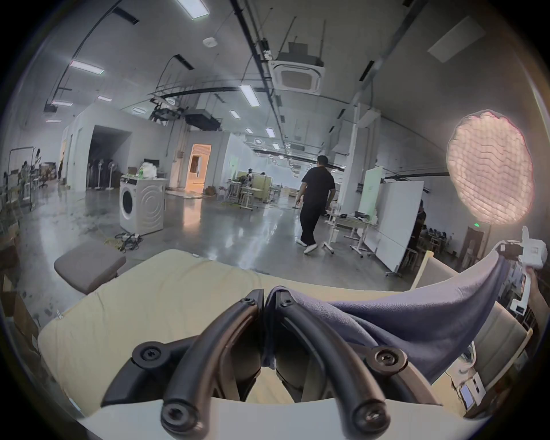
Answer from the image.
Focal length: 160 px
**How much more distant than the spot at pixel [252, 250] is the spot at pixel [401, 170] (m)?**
About 2.92 metres

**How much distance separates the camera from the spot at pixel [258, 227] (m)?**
About 3.83 metres

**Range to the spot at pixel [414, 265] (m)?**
About 2.89 metres

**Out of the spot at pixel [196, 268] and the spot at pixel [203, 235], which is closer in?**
The spot at pixel [196, 268]

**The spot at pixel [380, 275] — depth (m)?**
About 2.36 metres

